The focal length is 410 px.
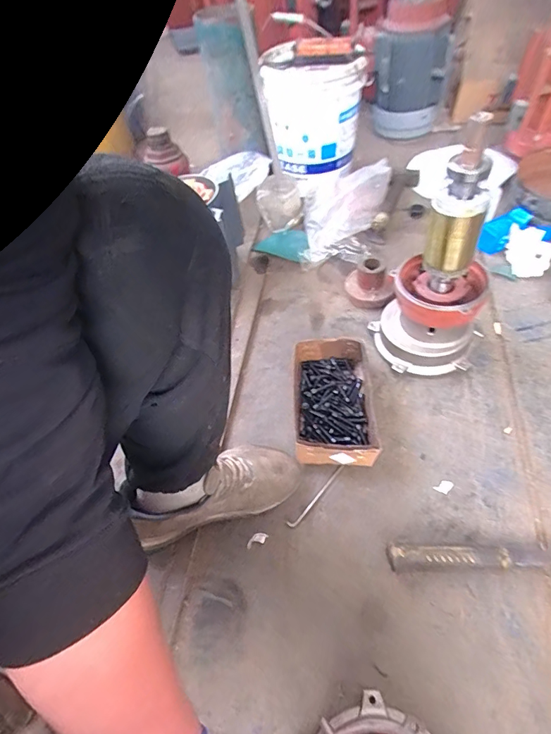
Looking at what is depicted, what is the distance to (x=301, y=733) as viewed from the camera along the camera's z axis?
515 mm

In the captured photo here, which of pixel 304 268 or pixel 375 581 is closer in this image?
pixel 375 581

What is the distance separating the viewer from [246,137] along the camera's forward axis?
114.8 cm

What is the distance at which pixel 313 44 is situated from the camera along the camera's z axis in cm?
103.5

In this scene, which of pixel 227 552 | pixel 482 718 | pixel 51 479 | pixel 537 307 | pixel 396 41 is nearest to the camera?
pixel 51 479

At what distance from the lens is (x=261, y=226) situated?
1131mm

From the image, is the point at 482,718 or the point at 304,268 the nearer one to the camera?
the point at 482,718

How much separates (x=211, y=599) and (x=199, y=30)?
1.261 metres

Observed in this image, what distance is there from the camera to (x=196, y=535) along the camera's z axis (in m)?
0.676

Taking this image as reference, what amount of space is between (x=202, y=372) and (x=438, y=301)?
512 mm

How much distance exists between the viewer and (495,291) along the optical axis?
3.050 feet

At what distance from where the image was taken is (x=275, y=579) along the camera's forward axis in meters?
0.625

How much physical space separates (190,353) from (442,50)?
1.301 meters

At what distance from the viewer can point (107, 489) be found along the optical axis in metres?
0.299

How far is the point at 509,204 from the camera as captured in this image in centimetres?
104.3

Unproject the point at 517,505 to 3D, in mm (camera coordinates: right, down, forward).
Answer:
(381, 218, 653)

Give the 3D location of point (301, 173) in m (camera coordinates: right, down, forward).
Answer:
(0.073, -0.538, 1.153)

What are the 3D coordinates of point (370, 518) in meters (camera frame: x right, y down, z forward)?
(0.153, 0.244, 0.665)

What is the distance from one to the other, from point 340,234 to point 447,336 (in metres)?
0.438

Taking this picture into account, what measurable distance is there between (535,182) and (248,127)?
85.6 cm

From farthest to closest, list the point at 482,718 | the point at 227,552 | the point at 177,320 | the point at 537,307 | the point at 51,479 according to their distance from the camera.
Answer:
the point at 537,307
the point at 227,552
the point at 482,718
the point at 177,320
the point at 51,479

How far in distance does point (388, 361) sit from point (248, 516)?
0.401 metres

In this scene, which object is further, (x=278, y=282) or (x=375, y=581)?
(x=278, y=282)
